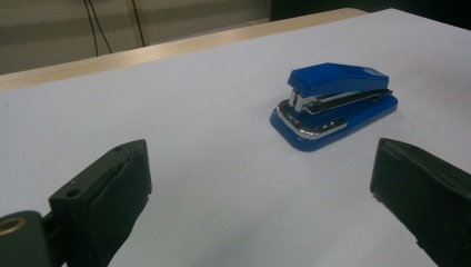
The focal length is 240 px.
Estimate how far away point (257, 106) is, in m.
0.251
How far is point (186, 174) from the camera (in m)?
0.186
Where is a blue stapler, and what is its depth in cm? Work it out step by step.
Location: (342, 97)
Edge pixels: (273, 126), (380, 72)
Size in pixels = √((380 − 273)² + (126 − 72)²) = 120 px
Real size ≈ 11.4 cm
Distance = focal length × real size / size in pixels = 240 × 11.4 / 120 = 22.8 cm
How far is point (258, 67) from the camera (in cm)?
31.2
